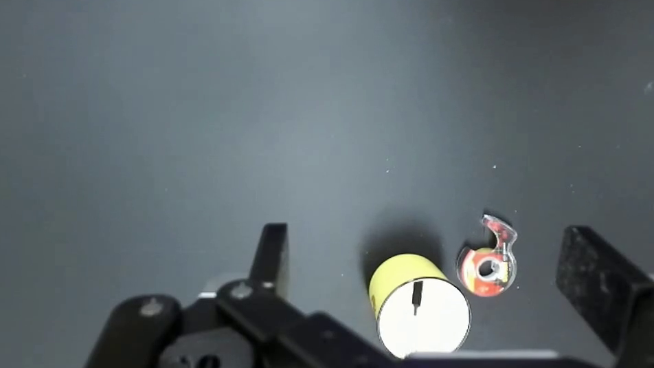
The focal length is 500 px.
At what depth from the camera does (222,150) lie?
53.9 cm

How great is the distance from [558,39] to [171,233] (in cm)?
46.8

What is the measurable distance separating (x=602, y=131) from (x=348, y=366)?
578mm

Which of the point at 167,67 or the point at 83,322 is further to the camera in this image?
the point at 83,322

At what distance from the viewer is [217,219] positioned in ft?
1.815

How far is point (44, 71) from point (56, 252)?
191 millimetres

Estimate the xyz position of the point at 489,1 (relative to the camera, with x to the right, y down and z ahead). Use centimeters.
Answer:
(17.0, -19.1, 52.7)

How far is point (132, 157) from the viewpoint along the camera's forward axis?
20.95 inches

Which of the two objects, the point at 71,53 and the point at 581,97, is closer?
the point at 71,53

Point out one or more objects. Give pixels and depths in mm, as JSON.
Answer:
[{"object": "pen", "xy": [416, 294], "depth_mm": 503}]

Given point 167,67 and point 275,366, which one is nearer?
point 275,366

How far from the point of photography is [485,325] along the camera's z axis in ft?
1.993

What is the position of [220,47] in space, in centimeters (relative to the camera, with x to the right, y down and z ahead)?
(-10.9, -14.0, 51.7)

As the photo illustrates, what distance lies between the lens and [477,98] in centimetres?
54.7

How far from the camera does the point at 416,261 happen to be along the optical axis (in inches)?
21.41

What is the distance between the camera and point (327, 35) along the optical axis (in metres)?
0.522

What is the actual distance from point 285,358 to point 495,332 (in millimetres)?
581

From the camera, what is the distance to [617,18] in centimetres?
53.9
